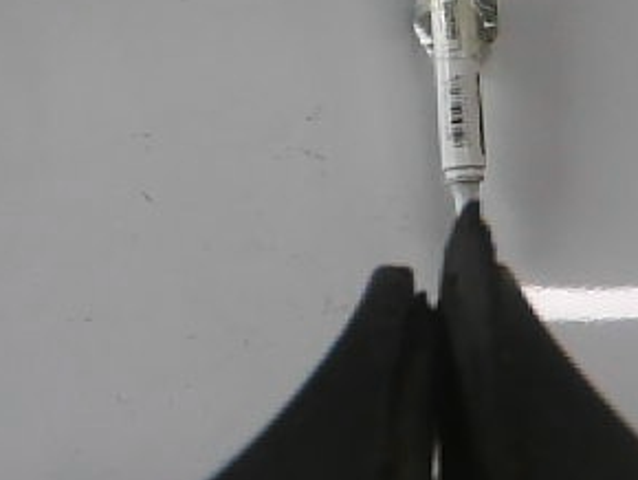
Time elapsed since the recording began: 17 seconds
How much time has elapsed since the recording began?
A total of 17 seconds has elapsed since the recording began.

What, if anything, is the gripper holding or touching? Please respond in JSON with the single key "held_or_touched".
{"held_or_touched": "the tip of a slender white object resembling a marker"}

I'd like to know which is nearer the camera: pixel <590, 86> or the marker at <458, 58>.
the marker at <458, 58>

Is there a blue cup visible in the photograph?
No, there is no blue cup visible in the photograph.

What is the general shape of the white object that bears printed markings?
The object is long, slender and roughly cylindrical, with a narrower tip.

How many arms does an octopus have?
An octopus has eight arms.

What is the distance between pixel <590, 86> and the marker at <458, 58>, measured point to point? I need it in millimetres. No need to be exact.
95mm

